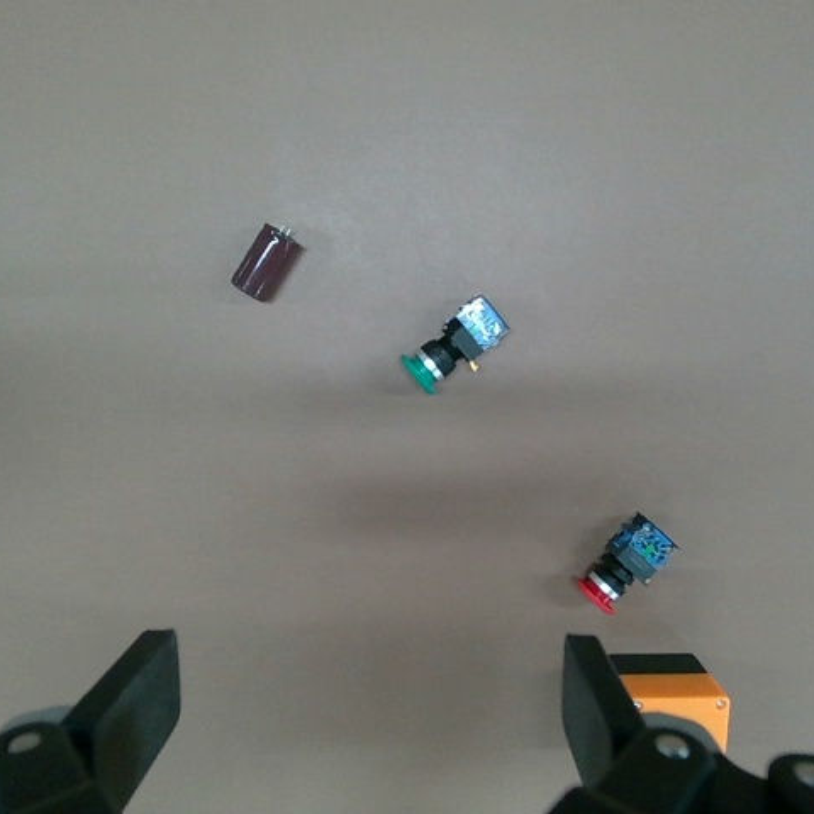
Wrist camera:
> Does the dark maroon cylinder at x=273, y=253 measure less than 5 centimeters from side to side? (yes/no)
yes
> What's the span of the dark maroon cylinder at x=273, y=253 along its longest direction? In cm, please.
5.4 centimeters
